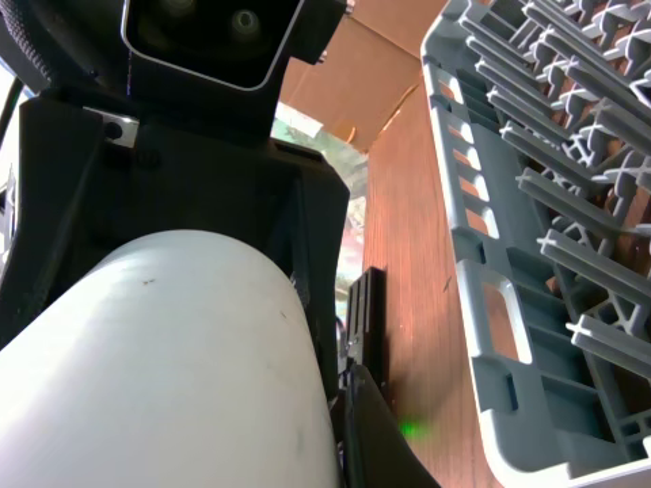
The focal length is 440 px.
> From where the camera stands, is the point at (307,57) or the point at (577,213) closer? Format: JSON
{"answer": "point at (307,57)"}
> So how far away from us is the point at (274,49) in this picture? (Unit: centimeters) Format: JSON
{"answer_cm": 13}
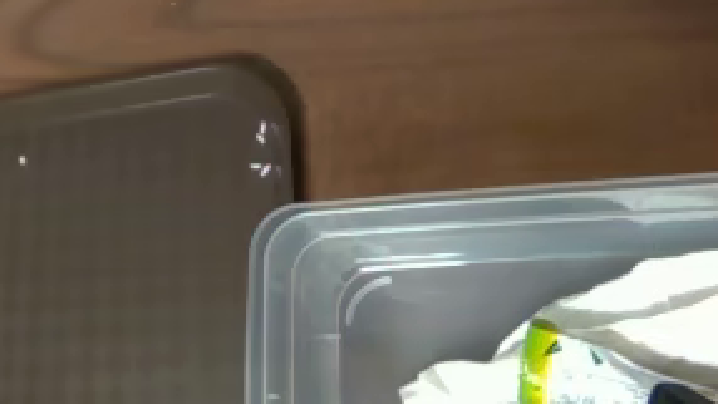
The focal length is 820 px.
> From where the camera stands, is the point at (18,74) or the point at (443,156) closer? Format: JSON
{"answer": "point at (443,156)"}
> So how far away from us is the point at (360,297) in this picture? (Unit: centimeters) Format: JSON
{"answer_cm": 41}
